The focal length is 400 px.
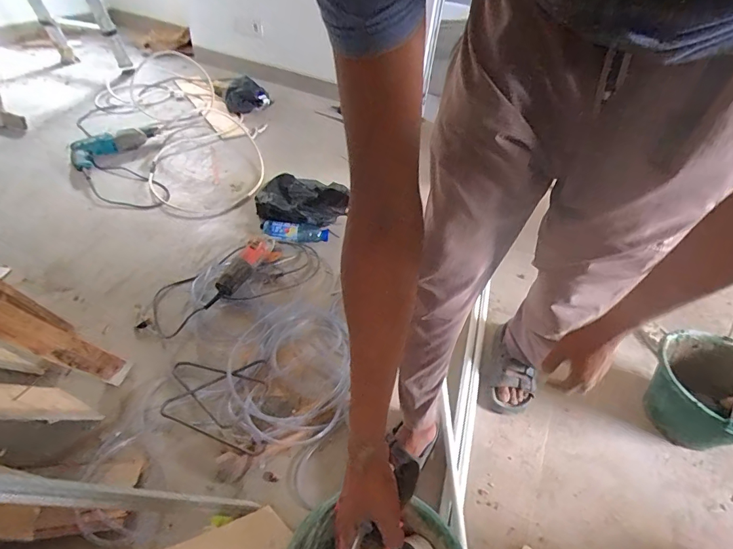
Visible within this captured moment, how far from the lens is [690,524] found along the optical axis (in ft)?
2.748

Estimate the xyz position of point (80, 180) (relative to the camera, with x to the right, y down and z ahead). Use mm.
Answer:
(-1078, -355, 1519)

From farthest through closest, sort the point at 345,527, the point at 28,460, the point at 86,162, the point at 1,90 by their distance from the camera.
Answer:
the point at 1,90, the point at 86,162, the point at 28,460, the point at 345,527

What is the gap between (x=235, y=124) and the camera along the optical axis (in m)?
1.937

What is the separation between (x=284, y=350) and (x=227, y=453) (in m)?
0.278

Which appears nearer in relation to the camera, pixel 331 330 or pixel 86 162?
pixel 331 330

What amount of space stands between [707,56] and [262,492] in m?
0.952

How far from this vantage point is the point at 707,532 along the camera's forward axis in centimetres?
82.6

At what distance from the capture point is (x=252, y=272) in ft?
3.942

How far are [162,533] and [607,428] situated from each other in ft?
3.301

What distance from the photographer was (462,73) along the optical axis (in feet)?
1.668

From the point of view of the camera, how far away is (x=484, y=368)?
1026 millimetres

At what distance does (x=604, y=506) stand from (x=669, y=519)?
0.434ft

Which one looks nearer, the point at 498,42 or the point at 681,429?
the point at 498,42

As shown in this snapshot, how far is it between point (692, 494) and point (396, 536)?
835 millimetres

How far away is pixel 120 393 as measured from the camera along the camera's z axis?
912 mm

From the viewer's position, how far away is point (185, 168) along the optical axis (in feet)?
5.473

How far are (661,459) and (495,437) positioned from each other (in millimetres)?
393

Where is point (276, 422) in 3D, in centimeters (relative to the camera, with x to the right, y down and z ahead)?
(-19.7, 32.5, 88.3)

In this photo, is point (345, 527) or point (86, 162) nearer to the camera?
point (345, 527)

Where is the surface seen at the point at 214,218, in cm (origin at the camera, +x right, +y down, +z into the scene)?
(-55.1, -20.3, 145.6)

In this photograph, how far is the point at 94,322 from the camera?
1039 millimetres

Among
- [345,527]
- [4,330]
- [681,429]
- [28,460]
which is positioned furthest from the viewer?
[681,429]
